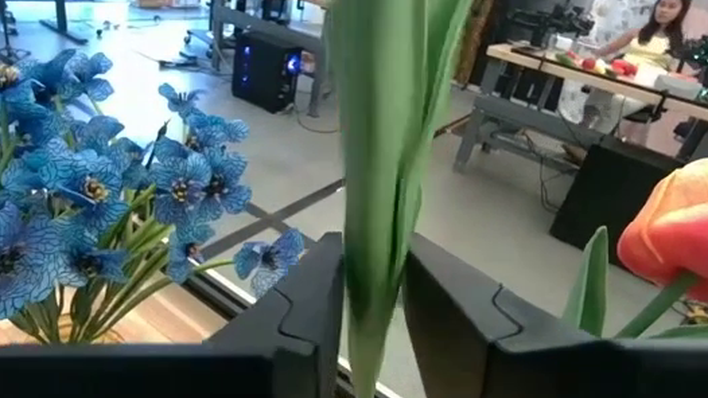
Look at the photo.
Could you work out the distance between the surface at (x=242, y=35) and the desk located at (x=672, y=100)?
Close to 265.3 centimeters.
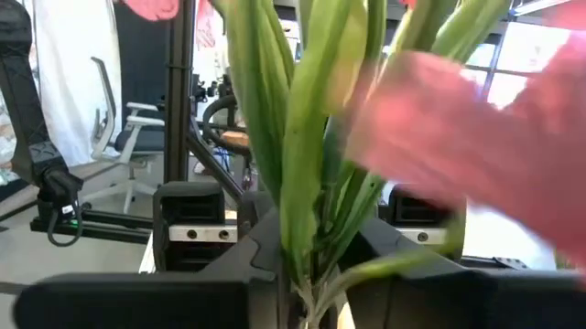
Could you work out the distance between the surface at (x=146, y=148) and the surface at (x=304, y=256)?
Close to 264.3 centimeters.
